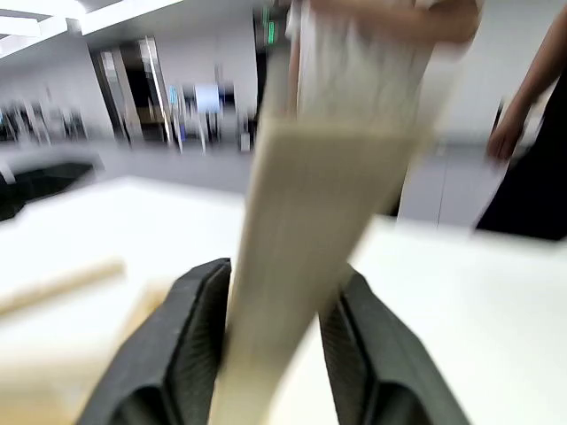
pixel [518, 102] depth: 0.660 metres
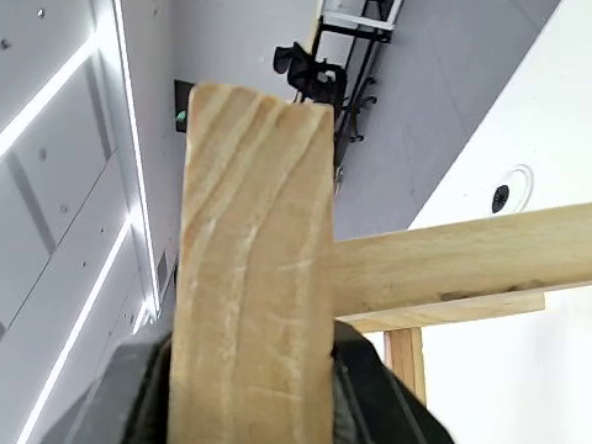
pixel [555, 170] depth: 0.373 metres
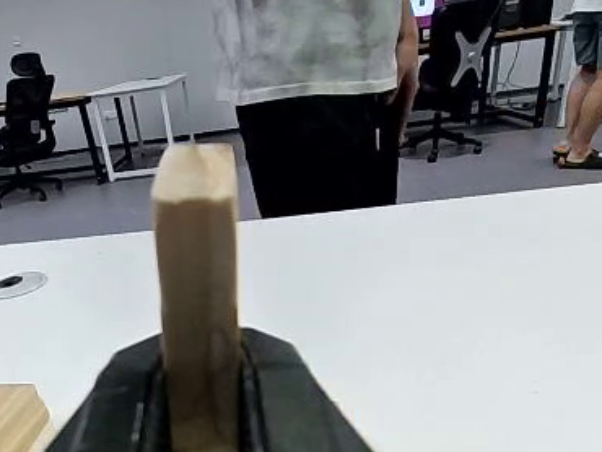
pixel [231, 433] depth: 0.078 metres
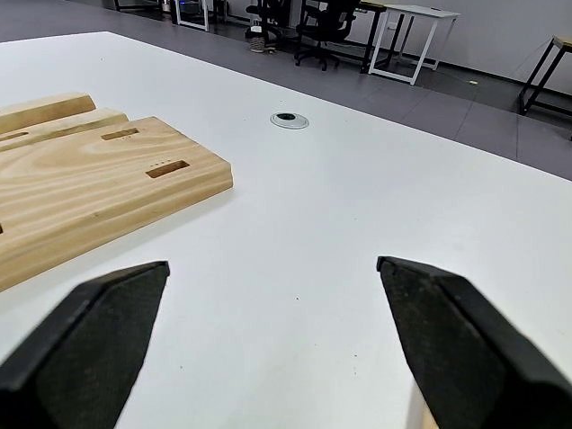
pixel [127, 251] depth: 0.198 metres
